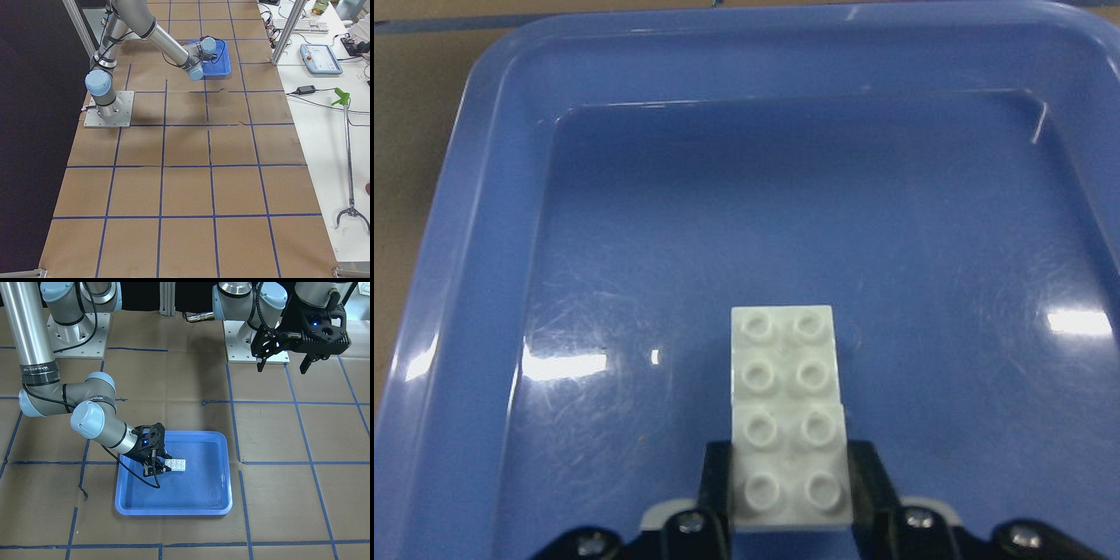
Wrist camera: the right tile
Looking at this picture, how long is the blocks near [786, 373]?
2.5 in

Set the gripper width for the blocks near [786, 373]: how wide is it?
1.3 in

